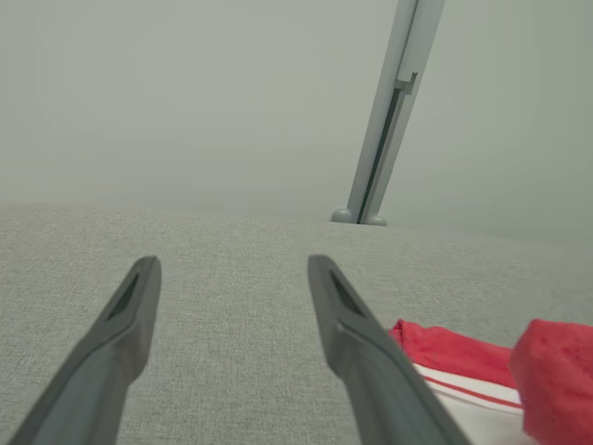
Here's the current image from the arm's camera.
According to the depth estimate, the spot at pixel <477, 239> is 45.6 cm from the camera.
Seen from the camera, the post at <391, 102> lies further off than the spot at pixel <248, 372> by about 48.0 cm.
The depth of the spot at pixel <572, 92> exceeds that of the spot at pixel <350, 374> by 61.8 cm.
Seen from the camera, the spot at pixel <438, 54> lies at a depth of 65.2 cm.
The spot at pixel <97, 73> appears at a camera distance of 61.5 cm.
